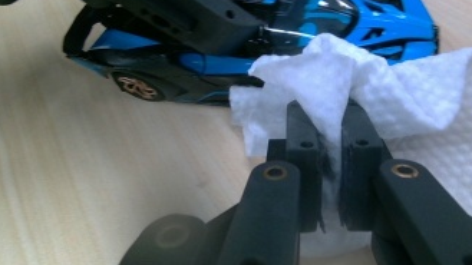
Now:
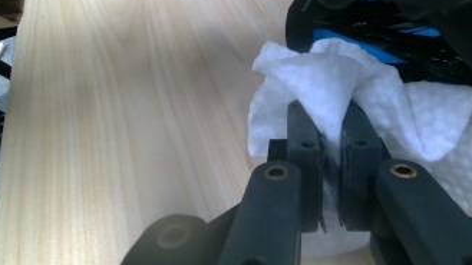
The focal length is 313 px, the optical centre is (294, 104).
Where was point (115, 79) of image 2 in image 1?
out of view
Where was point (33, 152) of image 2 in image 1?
out of view
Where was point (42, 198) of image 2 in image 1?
out of view
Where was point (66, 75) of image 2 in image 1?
out of view
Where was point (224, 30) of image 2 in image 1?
[54, 45]
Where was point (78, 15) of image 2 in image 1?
out of view
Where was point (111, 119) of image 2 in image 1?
out of view
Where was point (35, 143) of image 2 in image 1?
out of view
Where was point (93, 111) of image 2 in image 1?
out of view
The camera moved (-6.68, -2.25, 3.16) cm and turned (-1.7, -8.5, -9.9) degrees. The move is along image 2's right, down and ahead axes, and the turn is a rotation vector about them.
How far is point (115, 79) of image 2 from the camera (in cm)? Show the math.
In image 1: out of view, so can't triangulate
Depth ~ 16.4 cm
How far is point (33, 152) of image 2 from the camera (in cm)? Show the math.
In image 1: out of view, so can't triangulate
Depth ~ 14.8 cm
